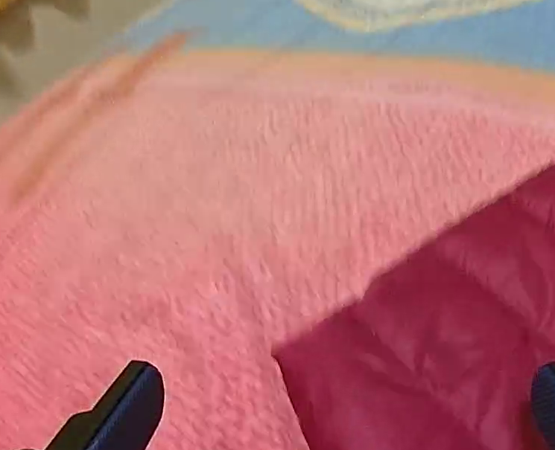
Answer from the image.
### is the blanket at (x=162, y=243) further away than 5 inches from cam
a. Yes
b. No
a.

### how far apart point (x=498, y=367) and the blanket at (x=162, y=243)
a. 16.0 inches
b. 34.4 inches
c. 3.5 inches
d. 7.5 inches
d.

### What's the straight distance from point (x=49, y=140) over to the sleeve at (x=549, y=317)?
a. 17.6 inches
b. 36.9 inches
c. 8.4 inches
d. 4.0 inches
a.

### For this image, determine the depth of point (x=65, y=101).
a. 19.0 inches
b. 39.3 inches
a.

